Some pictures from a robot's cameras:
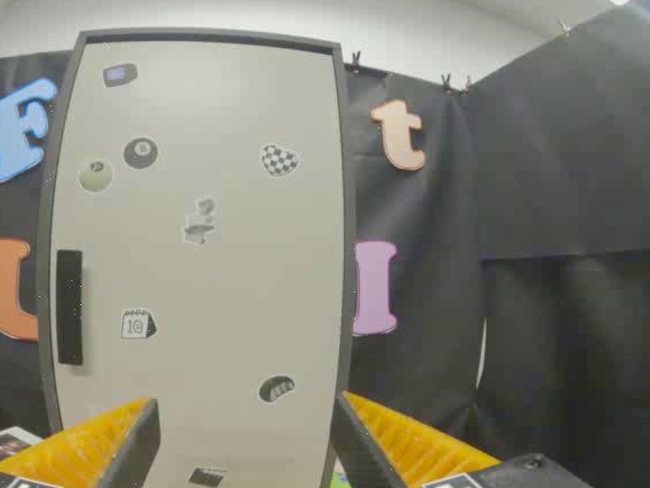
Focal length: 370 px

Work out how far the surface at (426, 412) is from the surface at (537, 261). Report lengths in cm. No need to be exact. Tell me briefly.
~63 centimetres
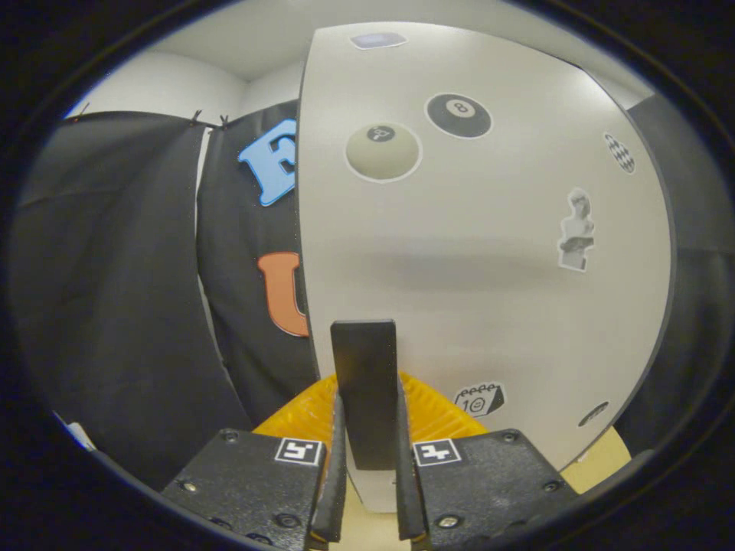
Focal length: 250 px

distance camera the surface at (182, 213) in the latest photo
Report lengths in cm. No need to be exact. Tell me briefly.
Depth: 77 centimetres.
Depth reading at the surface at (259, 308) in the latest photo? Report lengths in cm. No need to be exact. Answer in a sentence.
I'd say 86 centimetres.
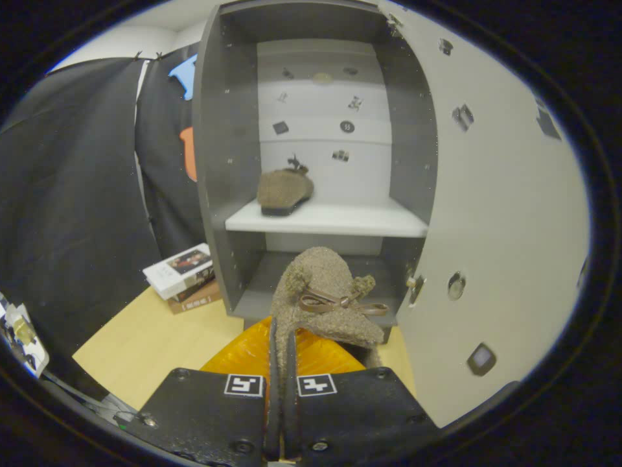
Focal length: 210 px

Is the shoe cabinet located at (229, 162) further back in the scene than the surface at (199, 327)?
nope
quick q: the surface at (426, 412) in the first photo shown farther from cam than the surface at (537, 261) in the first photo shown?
yep
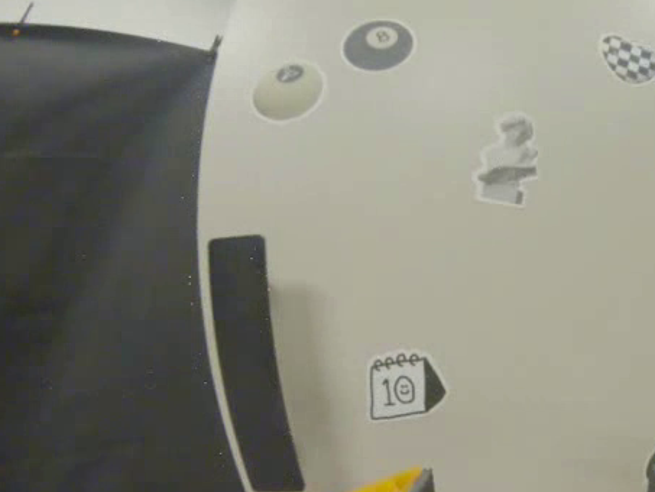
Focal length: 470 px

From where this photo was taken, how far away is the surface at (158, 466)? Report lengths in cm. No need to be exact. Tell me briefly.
96 centimetres.
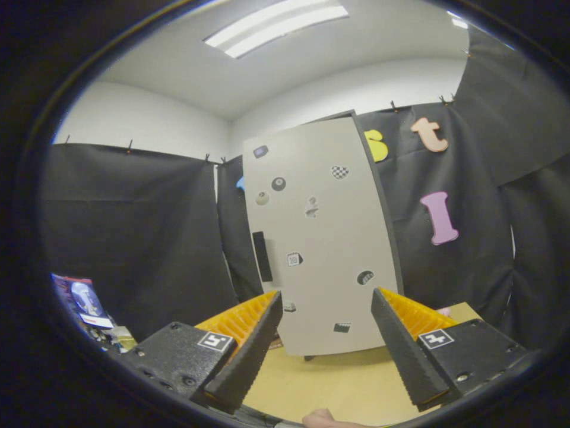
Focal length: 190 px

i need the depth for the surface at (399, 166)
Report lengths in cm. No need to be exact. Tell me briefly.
Close to 88 centimetres.
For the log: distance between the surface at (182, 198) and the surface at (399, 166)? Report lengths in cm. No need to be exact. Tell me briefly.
roughly 139 centimetres
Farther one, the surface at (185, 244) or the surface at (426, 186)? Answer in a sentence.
It would be the surface at (185, 244).
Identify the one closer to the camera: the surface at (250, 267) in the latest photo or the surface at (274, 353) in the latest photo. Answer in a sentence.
It's the surface at (274, 353) in the latest photo.
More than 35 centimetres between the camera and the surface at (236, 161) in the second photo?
yep
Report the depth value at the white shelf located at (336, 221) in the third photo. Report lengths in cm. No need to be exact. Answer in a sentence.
The white shelf located at (336, 221) in the third photo sits about 36 centimetres away.
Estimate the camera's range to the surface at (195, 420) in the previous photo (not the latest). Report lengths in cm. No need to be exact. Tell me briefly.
Estimated at 105 centimetres.
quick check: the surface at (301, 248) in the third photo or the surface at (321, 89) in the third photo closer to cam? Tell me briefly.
Looks like the surface at (321, 89) in the third photo.
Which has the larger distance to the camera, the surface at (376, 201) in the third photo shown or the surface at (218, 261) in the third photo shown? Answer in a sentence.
The surface at (376, 201) in the third photo shown is farther.
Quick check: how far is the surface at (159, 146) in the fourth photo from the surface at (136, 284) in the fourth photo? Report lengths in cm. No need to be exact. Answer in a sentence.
It's about 39 centimetres.
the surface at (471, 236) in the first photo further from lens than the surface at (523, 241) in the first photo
yep
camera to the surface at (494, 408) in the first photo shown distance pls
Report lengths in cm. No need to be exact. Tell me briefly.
Depth: 95 centimetres.
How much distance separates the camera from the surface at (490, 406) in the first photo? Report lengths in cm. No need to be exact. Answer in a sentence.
The surface at (490, 406) in the first photo sits about 96 centimetres away.
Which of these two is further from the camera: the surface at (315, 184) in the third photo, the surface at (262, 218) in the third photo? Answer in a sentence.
It's the surface at (315, 184) in the third photo.
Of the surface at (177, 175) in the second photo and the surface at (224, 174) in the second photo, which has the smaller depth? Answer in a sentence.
The nearer one is the surface at (177, 175) in the second photo.
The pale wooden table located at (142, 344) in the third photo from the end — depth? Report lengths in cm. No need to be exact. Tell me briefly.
Approximately 33 centimetres.
